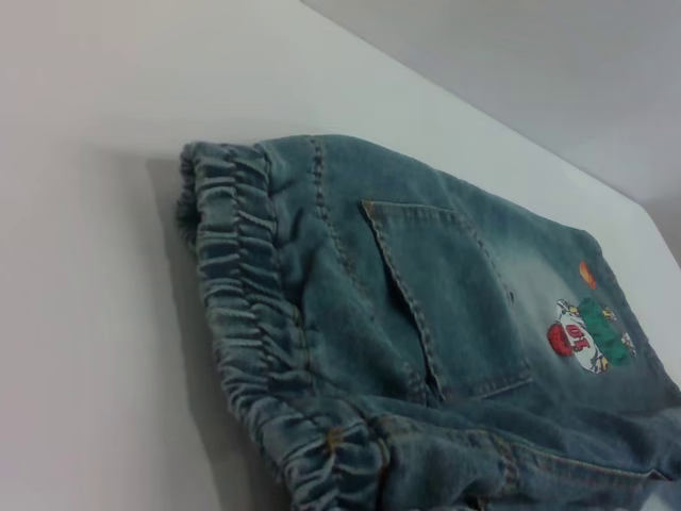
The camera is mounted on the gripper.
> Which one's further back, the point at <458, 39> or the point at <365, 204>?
the point at <458, 39>
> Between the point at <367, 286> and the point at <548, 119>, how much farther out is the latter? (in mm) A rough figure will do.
approx. 334 mm
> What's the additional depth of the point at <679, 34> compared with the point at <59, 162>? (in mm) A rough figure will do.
approx. 329 mm
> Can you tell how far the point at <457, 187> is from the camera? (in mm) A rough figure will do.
approx. 474 mm
